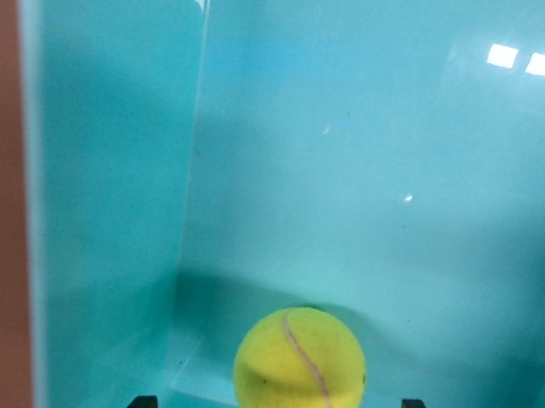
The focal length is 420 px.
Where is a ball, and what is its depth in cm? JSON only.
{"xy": [299, 377], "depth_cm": 17.7}
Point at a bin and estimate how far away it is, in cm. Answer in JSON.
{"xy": [114, 213], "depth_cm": 15.6}
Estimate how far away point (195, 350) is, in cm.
24.4
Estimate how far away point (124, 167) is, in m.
0.154
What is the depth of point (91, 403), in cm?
17.5
